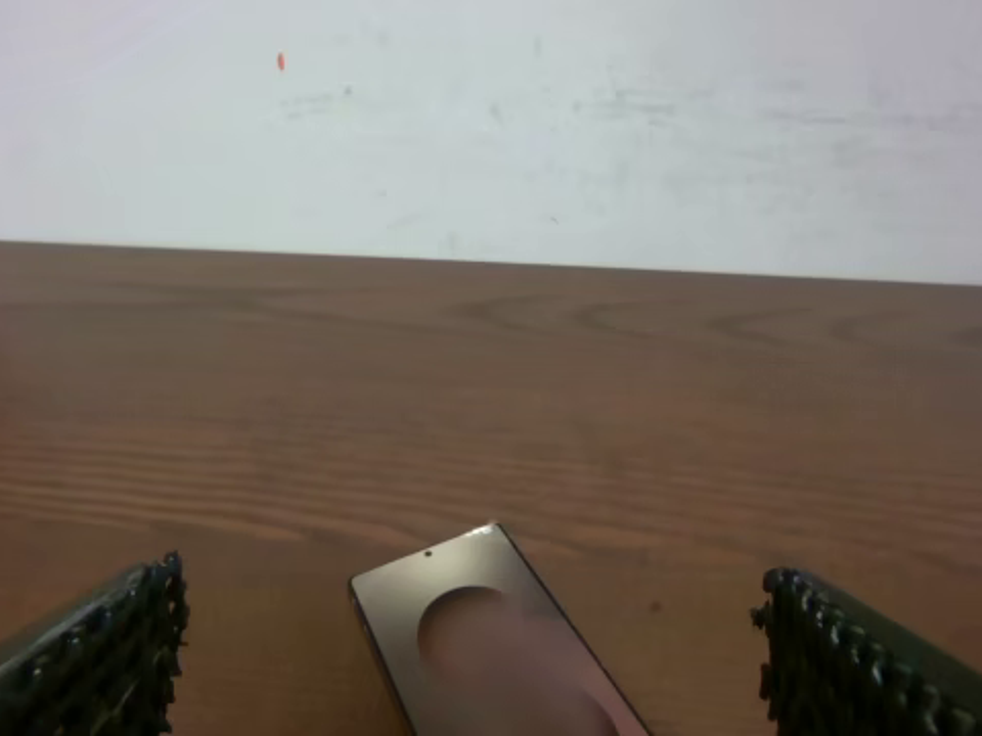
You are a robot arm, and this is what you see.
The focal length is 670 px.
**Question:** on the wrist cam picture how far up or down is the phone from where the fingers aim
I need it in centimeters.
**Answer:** 14.4 centimetres down

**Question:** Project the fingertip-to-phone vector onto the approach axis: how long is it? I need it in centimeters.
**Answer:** 10.8 centimetres

